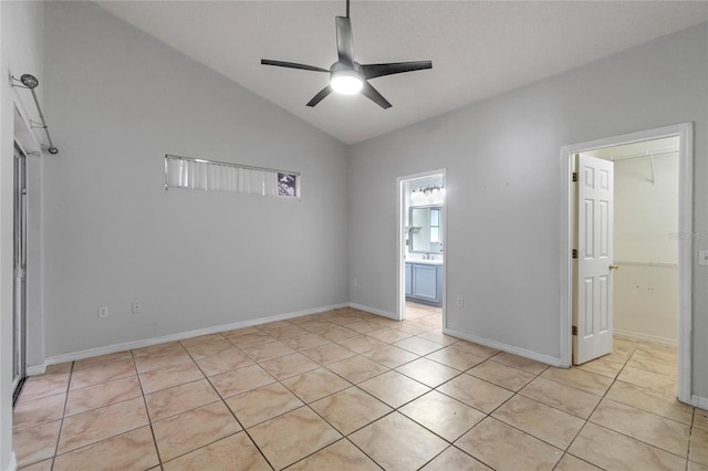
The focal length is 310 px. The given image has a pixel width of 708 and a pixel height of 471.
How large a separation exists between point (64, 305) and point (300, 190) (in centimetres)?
310

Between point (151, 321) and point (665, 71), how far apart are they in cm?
551

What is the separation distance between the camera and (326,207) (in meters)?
5.29

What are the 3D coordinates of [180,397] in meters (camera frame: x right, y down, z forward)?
(-1.40, 1.31, 2.53)

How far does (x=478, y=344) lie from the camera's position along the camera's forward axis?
145 inches

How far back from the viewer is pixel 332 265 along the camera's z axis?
537cm

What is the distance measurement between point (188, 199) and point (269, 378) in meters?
2.46

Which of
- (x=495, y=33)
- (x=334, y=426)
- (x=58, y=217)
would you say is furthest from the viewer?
(x=58, y=217)

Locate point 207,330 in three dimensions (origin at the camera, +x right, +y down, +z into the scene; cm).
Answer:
(-191, 124, 408)

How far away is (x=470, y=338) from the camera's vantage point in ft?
12.4

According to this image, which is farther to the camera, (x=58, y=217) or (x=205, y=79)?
(x=205, y=79)

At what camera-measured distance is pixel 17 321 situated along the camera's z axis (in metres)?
2.76

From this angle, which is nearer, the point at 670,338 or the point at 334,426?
the point at 334,426

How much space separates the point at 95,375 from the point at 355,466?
2.69 meters

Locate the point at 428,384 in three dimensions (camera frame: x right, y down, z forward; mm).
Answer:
(649, 1294, 2717)

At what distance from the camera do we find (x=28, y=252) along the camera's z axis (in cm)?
299

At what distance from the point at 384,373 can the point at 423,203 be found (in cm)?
406

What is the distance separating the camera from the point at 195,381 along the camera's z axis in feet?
9.15

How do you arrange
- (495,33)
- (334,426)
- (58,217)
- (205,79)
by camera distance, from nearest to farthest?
(334,426), (495,33), (58,217), (205,79)

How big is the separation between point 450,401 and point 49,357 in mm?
3875

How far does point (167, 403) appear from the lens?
2447 millimetres

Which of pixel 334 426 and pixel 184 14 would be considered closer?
pixel 334 426

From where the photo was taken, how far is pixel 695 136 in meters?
2.34
